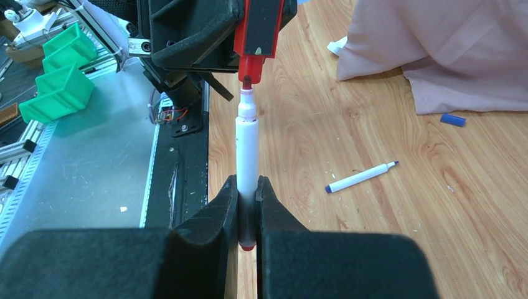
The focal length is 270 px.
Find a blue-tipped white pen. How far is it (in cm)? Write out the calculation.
Location: (381, 168)
Edges: (326, 190), (398, 163)
Size in pixels = sqrt((398 - 326)^2 + (190 - 163)^2) = 77 px
Physical size ≈ 11.1 cm
Depth = focal length * physical size / size in pixels = 270 * 11.1 / 77 = 38.9 cm
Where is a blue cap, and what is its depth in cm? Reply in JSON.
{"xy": [447, 118], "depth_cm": 39.7}
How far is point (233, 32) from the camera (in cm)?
10.9
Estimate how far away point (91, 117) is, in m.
0.704
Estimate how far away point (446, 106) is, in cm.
40.1
